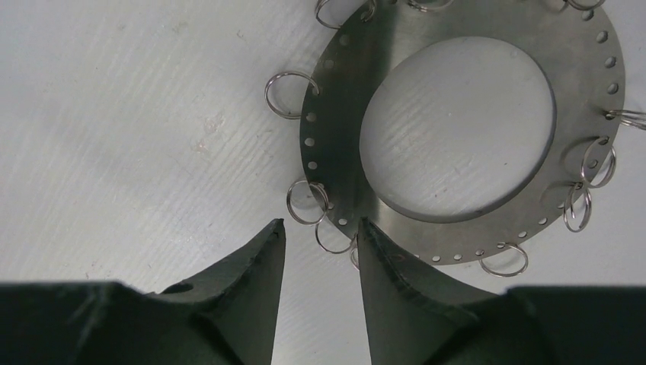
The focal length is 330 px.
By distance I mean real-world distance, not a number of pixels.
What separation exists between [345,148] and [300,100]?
0.098 feet

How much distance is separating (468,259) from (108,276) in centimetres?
21.1

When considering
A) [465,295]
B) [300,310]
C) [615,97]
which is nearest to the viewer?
[465,295]

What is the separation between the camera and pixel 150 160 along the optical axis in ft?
0.53

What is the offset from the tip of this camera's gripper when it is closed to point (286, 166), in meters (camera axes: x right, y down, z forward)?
(-0.016, -0.027, 0.010)

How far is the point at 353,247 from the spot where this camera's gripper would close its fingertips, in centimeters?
3.8

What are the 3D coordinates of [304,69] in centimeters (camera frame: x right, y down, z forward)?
(-0.8, -4.9, 13.9)

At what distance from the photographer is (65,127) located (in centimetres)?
15.5

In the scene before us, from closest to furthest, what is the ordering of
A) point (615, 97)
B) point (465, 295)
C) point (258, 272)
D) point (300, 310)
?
point (465, 295) → point (258, 272) → point (615, 97) → point (300, 310)

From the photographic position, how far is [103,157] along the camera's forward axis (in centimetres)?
16.1

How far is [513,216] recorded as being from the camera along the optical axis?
16.6cm

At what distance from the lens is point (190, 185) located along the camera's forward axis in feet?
0.55

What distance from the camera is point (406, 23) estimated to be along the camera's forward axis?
129mm

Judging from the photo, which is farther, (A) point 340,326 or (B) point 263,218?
(A) point 340,326

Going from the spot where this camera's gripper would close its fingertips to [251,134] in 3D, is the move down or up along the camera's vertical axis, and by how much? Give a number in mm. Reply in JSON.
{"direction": "up", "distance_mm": 42}

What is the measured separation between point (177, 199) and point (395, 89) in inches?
4.78

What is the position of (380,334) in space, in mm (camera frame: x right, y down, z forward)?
(15, 40, 88)

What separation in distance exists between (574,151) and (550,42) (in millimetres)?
52

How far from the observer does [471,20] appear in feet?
0.42

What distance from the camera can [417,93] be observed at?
5.55 inches

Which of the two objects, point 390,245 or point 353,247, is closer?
point 390,245

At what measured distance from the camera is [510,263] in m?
0.18

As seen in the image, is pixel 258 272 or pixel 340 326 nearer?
pixel 258 272

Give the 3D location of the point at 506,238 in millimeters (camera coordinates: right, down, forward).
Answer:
(97, 28, 172)

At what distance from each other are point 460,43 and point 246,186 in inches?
4.54

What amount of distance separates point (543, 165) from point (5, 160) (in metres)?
0.26

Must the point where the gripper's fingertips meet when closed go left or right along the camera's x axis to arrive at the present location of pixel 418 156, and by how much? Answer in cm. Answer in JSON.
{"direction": "right", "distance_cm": 4.6}
